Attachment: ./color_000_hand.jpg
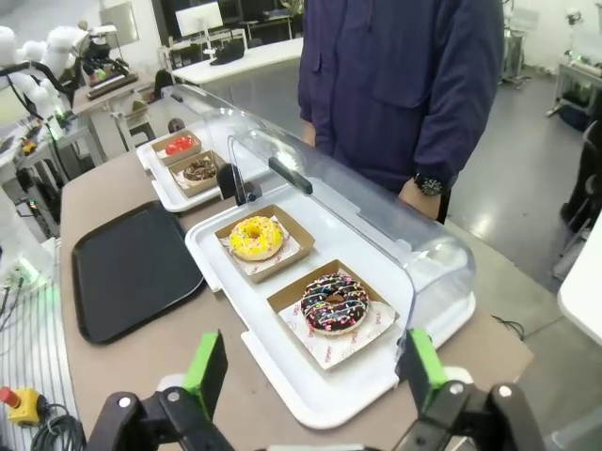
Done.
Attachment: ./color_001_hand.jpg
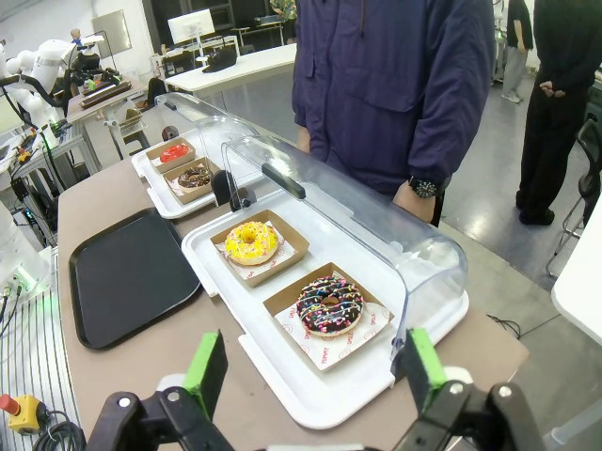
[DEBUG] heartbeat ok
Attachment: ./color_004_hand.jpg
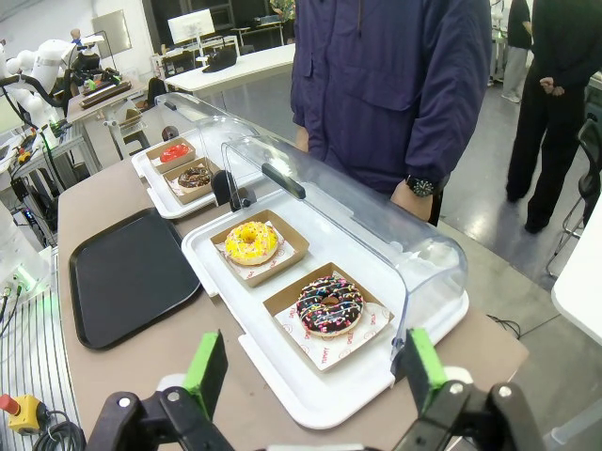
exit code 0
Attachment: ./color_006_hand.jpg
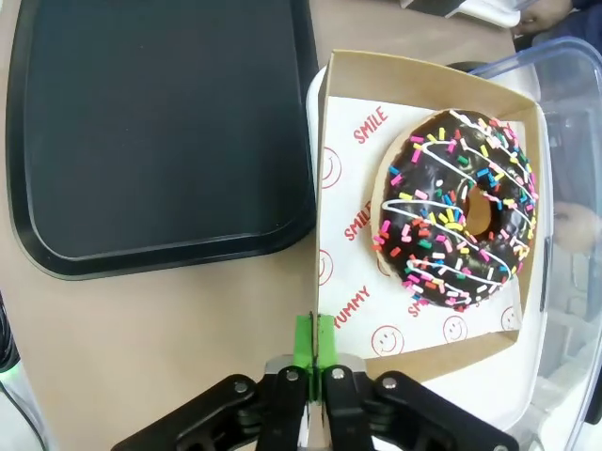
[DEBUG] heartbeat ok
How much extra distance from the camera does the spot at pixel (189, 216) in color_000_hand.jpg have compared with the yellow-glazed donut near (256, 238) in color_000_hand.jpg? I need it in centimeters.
The spot at pixel (189, 216) in color_000_hand.jpg is 13.8 centimetres farther back.
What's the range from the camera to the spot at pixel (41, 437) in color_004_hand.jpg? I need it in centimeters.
Somewhere near 46.3 centimetres.
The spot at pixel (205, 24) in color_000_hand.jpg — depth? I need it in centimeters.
The camera is 280.9 centimetres from the spot at pixel (205, 24) in color_000_hand.jpg.
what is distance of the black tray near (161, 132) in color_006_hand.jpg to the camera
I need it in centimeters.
Roughly 24.2 centimetres from the viewpoint.
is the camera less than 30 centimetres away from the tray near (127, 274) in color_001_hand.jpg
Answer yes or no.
no
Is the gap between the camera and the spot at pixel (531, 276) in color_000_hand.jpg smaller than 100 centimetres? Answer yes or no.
no
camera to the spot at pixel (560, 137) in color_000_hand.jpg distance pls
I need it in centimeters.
Maybe 208.9 centimetres.
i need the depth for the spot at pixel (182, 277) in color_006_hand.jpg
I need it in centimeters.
24.7 centimetres.
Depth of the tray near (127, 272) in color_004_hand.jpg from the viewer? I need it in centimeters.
63.1 centimetres.
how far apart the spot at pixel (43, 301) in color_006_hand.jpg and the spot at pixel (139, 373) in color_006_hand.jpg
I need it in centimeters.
roughly 10.3 centimetres
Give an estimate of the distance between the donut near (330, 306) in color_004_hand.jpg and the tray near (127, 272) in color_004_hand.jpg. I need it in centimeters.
approx 42.5 centimetres
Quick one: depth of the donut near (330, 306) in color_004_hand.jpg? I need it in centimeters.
The donut near (330, 306) in color_004_hand.jpg sits about 45.0 centimetres away.
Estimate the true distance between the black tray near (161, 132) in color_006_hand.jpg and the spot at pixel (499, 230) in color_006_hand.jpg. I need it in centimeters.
Around 23.6 centimetres, point to point.
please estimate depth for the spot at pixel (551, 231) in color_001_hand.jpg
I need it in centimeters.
Its depth is about 146.9 centimetres.
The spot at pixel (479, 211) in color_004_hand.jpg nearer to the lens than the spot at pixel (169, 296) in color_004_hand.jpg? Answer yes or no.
no
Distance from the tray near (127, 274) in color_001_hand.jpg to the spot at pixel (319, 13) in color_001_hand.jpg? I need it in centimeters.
Close to 64.9 centimetres.
